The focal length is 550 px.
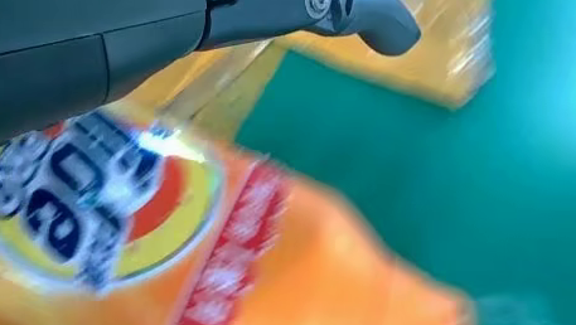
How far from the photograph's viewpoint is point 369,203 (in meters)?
0.238

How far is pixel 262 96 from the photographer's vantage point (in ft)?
0.863

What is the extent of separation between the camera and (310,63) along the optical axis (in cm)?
28.4

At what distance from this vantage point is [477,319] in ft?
0.707

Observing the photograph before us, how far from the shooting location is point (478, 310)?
218 millimetres

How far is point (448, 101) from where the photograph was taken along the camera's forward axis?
28.5 centimetres

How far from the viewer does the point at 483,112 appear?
290mm
